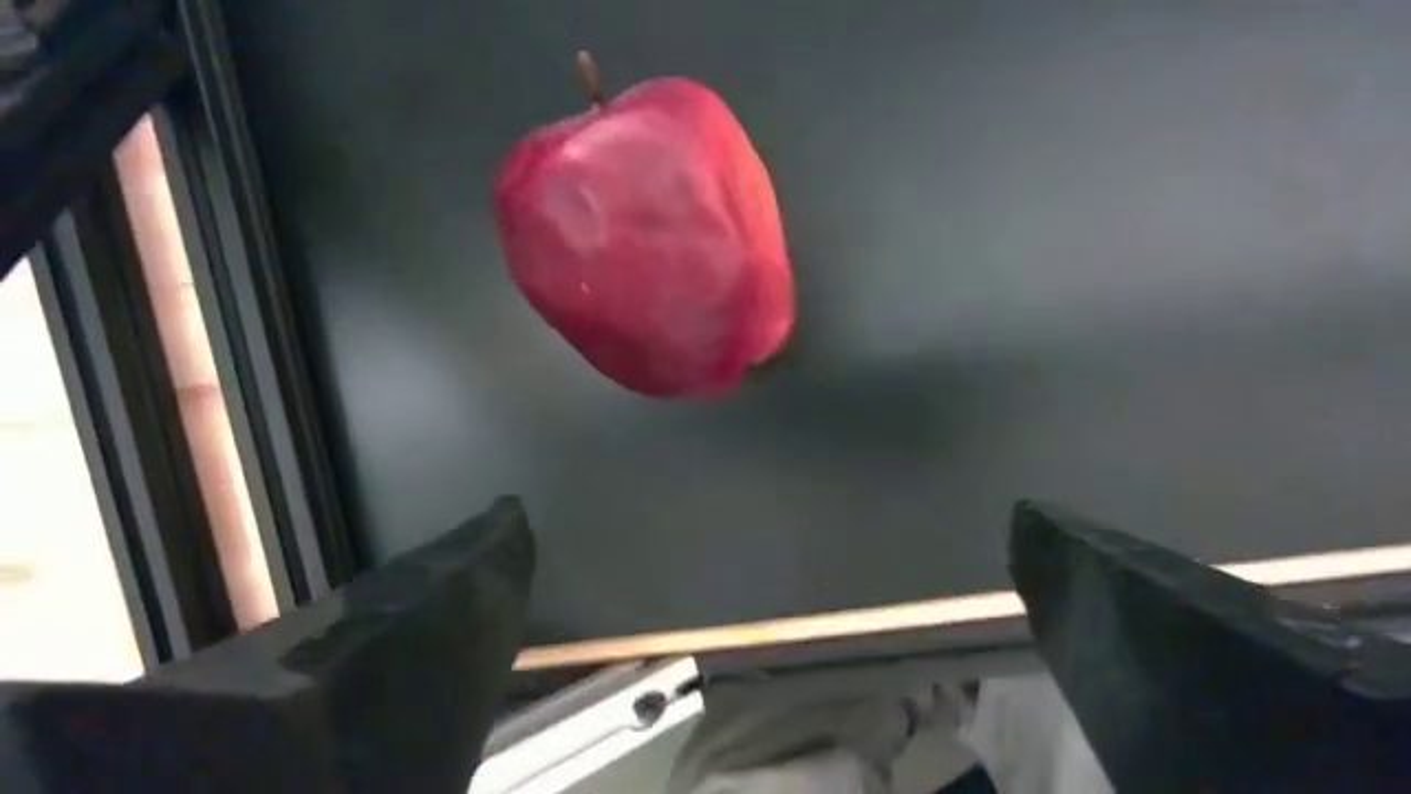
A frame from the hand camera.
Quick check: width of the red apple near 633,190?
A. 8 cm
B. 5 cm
A
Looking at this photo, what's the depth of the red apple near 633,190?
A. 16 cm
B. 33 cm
A
